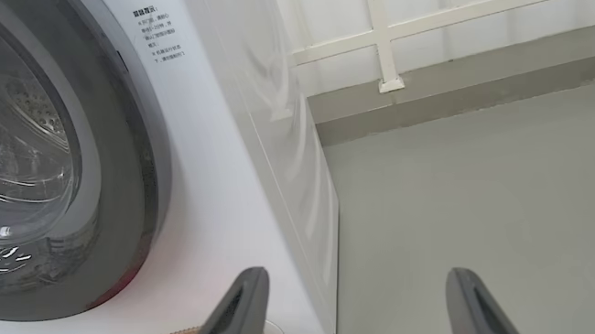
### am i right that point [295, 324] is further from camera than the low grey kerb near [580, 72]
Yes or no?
no

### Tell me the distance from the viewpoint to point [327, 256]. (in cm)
around 79.3 cm

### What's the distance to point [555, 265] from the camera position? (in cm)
around 70.9 cm

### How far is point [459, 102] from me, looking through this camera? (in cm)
around 134.3 cm

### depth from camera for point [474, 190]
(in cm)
around 98.0 cm

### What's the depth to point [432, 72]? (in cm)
around 152.1 cm

